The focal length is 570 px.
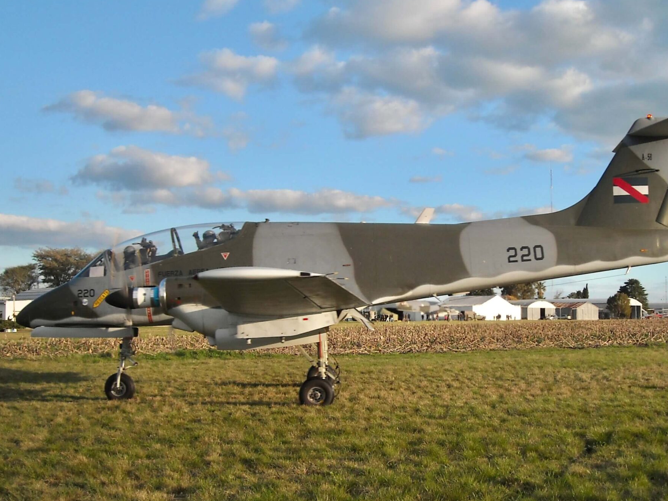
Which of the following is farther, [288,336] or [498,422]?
[288,336]

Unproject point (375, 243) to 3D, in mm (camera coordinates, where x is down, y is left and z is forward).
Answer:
(-145, -857, 11634)

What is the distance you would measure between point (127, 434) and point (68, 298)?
4.71m

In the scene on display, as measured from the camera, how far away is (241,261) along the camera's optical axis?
1147cm

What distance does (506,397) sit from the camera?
10.7 meters

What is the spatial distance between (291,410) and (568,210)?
6.81m

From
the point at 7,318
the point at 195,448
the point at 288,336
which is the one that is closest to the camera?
the point at 195,448

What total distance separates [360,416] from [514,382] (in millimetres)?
4892

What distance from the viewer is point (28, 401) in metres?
11.9

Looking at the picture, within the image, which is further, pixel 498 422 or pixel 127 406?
pixel 127 406

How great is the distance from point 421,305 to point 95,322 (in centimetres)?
707

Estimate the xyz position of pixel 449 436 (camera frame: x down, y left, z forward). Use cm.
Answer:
(252, -156, 778)

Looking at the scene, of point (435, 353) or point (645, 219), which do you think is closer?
point (645, 219)

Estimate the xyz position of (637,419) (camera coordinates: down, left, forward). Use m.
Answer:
(2.50, -4.50, 8.41)

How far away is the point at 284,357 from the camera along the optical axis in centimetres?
1995

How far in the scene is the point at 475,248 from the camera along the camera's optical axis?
11.5 metres

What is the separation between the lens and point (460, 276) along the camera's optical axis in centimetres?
1142

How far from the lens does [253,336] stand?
10.6 metres

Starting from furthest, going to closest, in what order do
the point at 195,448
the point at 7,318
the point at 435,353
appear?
the point at 7,318, the point at 435,353, the point at 195,448

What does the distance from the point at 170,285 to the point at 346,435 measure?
184 inches

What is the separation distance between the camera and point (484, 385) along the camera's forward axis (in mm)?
12382

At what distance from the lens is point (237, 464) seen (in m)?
6.86

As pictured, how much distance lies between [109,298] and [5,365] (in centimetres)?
1021
